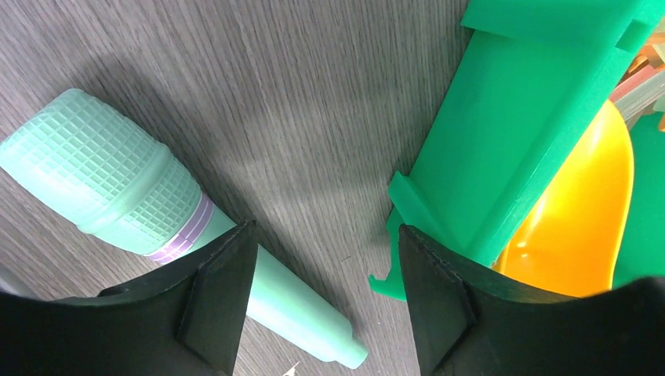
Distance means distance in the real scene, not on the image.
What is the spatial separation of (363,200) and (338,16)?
0.316ft

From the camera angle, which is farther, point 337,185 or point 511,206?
point 337,185

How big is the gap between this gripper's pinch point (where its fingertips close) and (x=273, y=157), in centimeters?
4.9

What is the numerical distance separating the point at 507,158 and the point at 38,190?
16.1 centimetres

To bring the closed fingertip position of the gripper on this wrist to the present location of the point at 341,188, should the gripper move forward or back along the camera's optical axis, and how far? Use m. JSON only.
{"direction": "forward", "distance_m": 0.038}

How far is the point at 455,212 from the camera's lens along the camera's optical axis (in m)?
0.138

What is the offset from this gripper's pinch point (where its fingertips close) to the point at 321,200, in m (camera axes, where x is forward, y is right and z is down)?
(0.040, -0.003, -0.012)

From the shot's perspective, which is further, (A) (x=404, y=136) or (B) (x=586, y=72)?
(A) (x=404, y=136)

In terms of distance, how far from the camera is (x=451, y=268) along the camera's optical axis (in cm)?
9.3

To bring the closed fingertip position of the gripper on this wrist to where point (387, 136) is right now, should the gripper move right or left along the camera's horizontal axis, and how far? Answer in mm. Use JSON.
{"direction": "right", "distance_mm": 31}

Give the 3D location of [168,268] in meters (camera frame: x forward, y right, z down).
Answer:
(0.094, -0.045, 0.022)

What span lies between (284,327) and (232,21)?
15.7 centimetres

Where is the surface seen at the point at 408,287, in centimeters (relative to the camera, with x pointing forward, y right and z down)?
(13.3, 3.0, 3.8)

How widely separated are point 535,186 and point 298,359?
0.735ft

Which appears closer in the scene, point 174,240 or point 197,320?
point 197,320

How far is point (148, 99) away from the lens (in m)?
0.145

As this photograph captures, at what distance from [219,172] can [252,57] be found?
5.8cm

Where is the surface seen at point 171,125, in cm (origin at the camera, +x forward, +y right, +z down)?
(15.3, -7.3, -2.9)

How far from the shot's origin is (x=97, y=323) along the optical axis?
50 mm

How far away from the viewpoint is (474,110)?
5.57 inches

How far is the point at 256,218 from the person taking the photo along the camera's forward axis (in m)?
0.187

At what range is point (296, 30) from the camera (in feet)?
0.467

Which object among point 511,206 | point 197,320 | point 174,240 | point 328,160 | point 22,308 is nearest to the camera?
point 22,308

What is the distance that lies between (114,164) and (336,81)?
97 millimetres

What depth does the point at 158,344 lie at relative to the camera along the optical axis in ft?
0.218

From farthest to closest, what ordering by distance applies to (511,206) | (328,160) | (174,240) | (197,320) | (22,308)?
(328,160) > (174,240) > (511,206) > (197,320) > (22,308)

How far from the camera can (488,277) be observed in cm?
8.6
